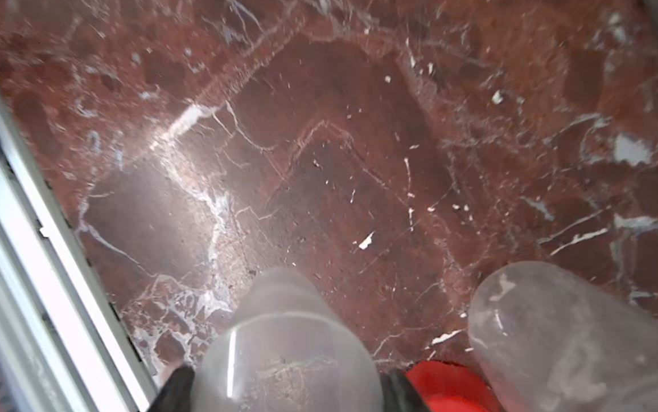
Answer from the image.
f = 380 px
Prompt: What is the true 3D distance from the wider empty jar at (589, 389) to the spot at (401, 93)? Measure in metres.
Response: Somewhere around 0.160 m.

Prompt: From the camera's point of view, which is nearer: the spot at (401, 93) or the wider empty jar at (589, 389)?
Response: The wider empty jar at (589, 389) is closest.

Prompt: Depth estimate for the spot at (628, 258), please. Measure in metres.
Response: 0.252 m.

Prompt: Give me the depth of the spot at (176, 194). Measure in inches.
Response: 10.1 in from the camera.

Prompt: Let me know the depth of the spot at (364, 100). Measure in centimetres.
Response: Estimated at 24.2 cm.

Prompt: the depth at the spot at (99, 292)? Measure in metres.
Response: Roughly 0.276 m.

